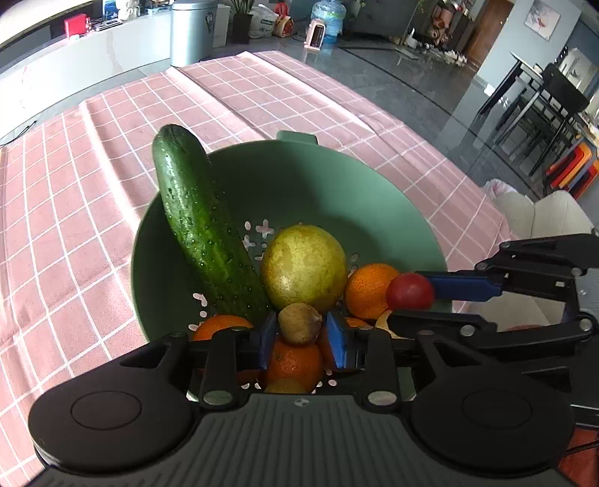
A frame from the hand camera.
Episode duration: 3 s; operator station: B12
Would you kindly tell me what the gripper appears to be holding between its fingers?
A small, round brown fruit
Let me know how far beyond the cucumber @ (198, 221) the spot at pixel (280, 203) sits along the viewing direction. Roughly is fine.
9 cm
How much more distant from the viewpoint is the green colander bowl @ (318, 187) than the large yellow-green fruit @ (303, 266)? Roughly is fine.
6 cm
Do you think the pink checked tablecloth @ (93, 244) or the small brown fruit @ (299, 326) is closer to the camera?
the small brown fruit
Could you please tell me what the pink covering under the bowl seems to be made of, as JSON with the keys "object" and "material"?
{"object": "pink covering", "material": "fabric"}
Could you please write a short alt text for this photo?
A black gripper reaches into a green colander of produce on a pink checked tablecloth.
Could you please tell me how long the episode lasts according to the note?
The episode lasts 3 s.
